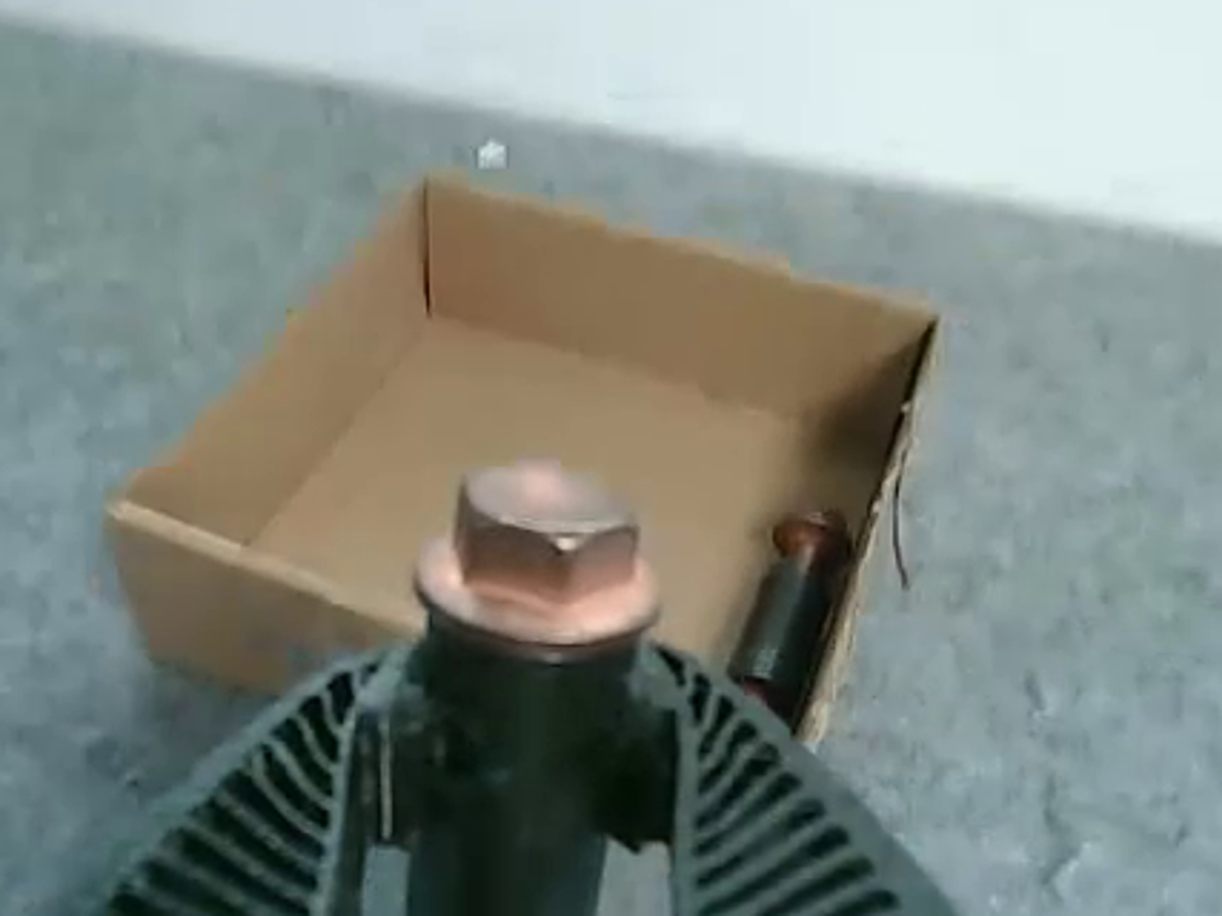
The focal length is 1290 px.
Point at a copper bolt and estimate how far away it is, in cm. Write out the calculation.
Pixel: (539, 565)
Edge pixels: (456, 521), (657, 610)
Size in the image = √((657 − 456)² + (610 − 521)²) = 220 px
True size ≈ 1.8 cm
Distance = focal length × true size / size in the image = 1290 × 1.8 / 220 = 10.6 cm
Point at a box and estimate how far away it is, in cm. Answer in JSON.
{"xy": [493, 327], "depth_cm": 39.6}
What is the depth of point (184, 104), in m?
0.500
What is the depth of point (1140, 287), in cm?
43.1
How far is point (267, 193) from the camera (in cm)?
45.8
